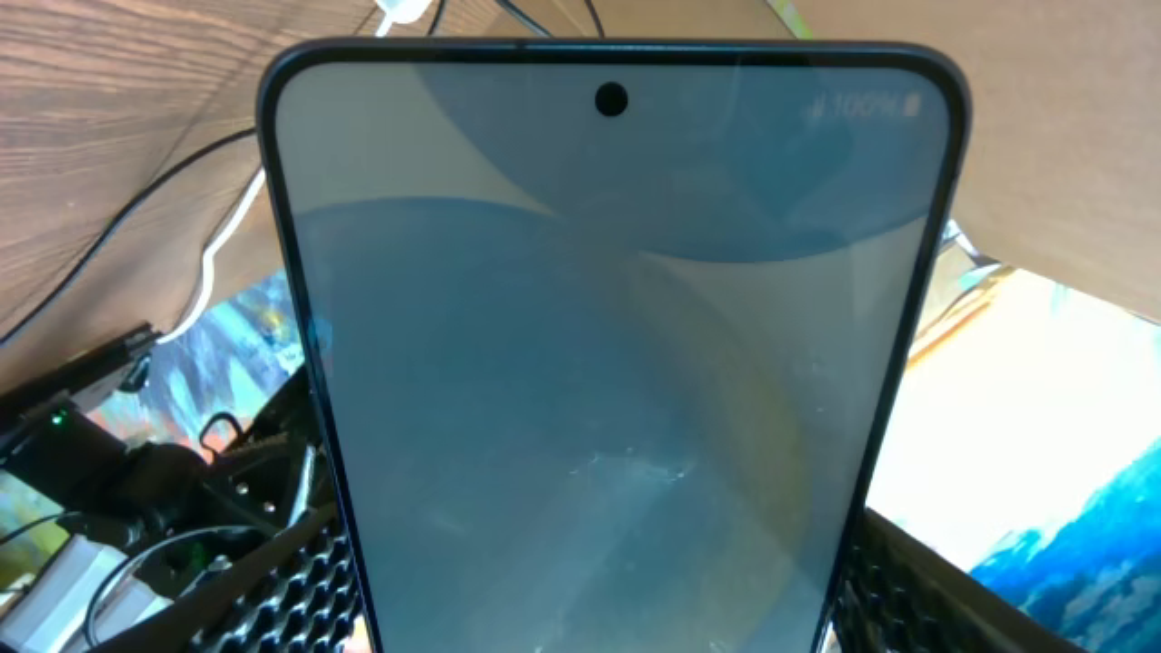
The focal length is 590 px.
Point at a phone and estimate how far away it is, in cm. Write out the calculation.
Pixel: (610, 227)
Opposite edges: (305, 346), (906, 346)
Apparent size = 906 − 305 = 601 px
True size ≈ 7.4 cm
Depth = focal length × true size / apparent size = 590 × 7.4 / 601 = 7.3 cm
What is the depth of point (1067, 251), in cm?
68.8
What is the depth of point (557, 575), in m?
0.088
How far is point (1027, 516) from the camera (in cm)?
121.7
